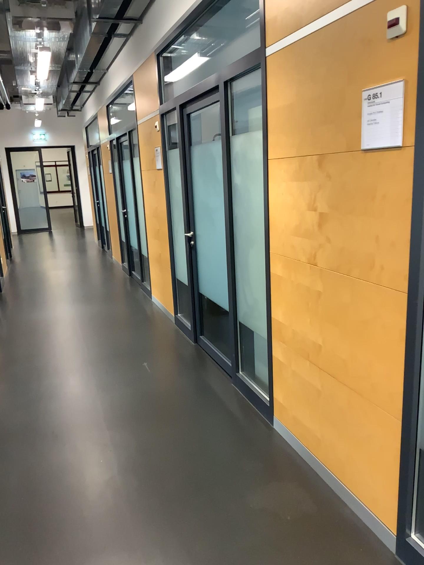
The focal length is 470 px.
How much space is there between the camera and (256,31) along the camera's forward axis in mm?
2453

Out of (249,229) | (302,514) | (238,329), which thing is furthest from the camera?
(238,329)

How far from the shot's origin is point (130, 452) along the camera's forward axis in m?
2.61

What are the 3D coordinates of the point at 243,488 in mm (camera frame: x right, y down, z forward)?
(155, 1030, 2285)

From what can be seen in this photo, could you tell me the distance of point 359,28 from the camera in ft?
5.59

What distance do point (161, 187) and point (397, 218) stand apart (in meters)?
3.35

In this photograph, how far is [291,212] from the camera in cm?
233

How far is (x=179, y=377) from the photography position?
3541mm

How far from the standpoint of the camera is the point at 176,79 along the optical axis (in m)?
3.91

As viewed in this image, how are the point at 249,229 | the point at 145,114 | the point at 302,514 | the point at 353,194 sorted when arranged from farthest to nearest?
the point at 145,114 → the point at 249,229 → the point at 302,514 → the point at 353,194

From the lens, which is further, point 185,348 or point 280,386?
point 185,348

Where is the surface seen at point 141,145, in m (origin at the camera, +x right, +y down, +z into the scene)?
(-0.73, -1.37, 4.93)

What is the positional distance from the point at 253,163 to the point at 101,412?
187 centimetres

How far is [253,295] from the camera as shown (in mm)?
3031

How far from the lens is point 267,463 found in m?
2.47

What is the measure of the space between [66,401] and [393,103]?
271 cm

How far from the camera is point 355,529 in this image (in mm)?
2006

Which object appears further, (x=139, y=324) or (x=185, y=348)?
(x=139, y=324)

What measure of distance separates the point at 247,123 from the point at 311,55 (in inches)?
38.2

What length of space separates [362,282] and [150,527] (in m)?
1.40

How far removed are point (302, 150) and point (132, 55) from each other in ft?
11.1

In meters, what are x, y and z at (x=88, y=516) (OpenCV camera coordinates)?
(-0.56, 1.10, 2.14)
